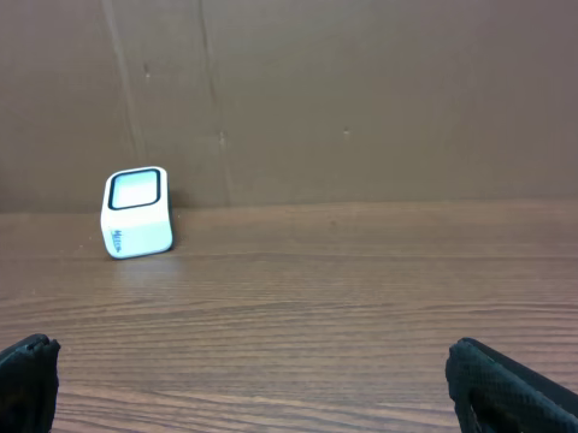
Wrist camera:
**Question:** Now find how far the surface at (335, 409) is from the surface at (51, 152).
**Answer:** 0.630 meters.

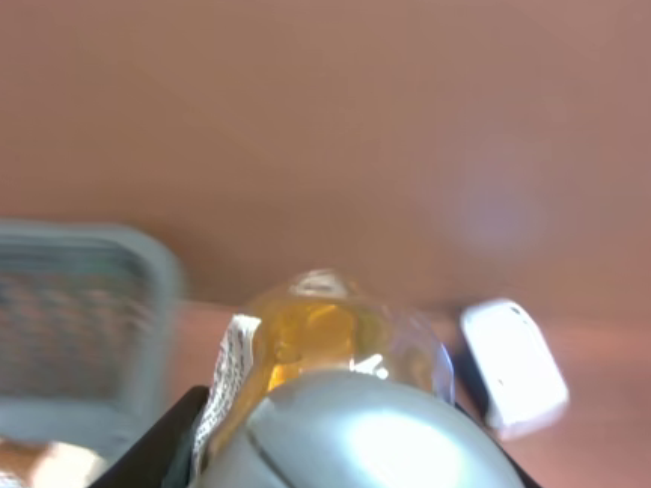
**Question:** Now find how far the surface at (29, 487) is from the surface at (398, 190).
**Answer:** 0.475 meters.

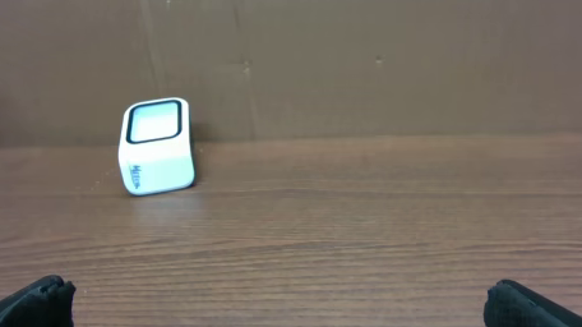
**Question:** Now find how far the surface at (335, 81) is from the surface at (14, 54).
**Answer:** 0.526 meters.

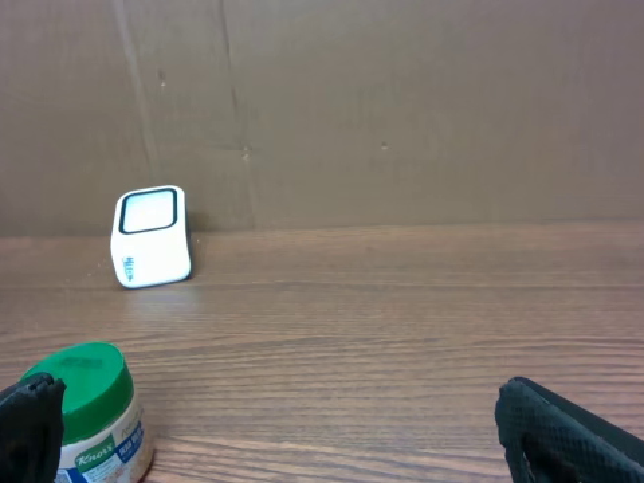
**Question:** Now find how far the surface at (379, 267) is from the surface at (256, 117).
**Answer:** 0.260 meters.

